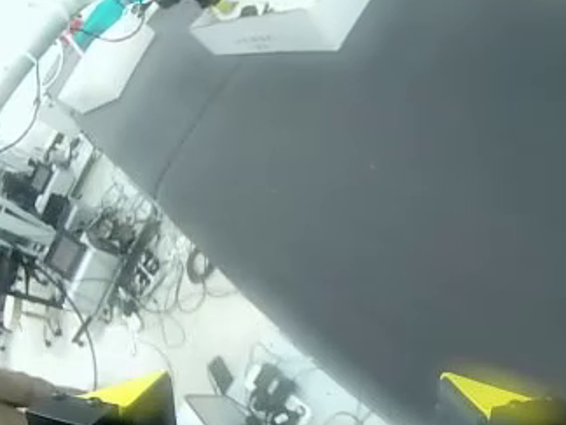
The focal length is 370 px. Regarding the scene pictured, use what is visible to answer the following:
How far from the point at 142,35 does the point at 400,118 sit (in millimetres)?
1133

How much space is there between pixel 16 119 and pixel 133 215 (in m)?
2.779

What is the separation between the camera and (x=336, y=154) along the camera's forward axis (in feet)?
1.645

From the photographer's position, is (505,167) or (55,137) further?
(55,137)

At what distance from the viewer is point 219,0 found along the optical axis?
0.697m

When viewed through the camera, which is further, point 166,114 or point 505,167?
point 166,114

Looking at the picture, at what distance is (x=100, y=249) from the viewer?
1.890 meters

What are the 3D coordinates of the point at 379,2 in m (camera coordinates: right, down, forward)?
(0.169, -0.391, 0.585)

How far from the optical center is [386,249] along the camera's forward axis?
1.336 ft

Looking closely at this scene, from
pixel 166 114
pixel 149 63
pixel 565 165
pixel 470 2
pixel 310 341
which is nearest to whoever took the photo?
pixel 565 165

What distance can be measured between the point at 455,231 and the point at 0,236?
232.8cm

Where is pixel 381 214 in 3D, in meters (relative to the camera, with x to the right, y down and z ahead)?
(0.117, 0.001, 0.428)

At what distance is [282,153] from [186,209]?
0.215 metres

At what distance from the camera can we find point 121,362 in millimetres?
1858

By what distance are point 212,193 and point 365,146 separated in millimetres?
281

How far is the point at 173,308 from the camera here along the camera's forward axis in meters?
1.729

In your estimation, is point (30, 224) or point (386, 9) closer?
point (386, 9)

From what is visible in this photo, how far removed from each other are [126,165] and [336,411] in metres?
0.915

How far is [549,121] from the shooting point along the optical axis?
34.1 centimetres

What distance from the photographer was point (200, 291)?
1.663 metres

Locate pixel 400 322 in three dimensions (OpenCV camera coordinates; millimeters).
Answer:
(125, 116, 365)

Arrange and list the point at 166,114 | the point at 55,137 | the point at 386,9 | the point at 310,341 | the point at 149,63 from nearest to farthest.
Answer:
the point at 310,341 → the point at 386,9 → the point at 166,114 → the point at 149,63 → the point at 55,137

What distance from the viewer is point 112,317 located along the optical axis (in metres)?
2.024
